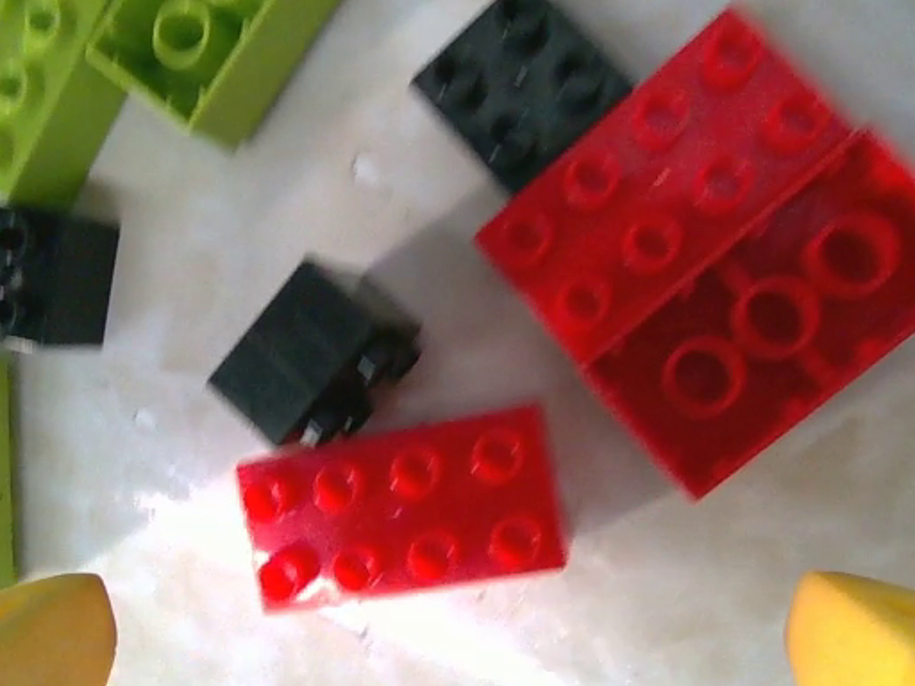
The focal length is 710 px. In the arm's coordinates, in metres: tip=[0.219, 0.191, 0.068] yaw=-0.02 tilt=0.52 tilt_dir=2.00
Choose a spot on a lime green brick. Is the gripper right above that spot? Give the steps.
Lime green brick: pixel (20, 111)
Spot straight below the gripper: (500, 536)
Gap right in the image ≈ -0.107 m
Gap up in the image ≈ 0.088 m
Image right, in the arm's axes = (cos(yaw), sin(yaw)) = (cos(-0.02), sin(-0.02)) = (1.000, -0.020)
Image up, in the arm's axes = (-sin(yaw), cos(yaw)) = (0.020, 1.000)
Move = gap right · image right + gap up · image up = -0.107 · (1.000, -0.020) + 0.088 · (0.020, 1.000) = (-0.105, 0.090) m
New position = tip + move = (0.219, 0.191) + (-0.105, 0.090) = (0.114, 0.281) m
Distance to move = √((-0.105)² + 0.090²) = 0.138 m
Lined up (within 0.02 m)? 0.138 ≥ 0.02, so no
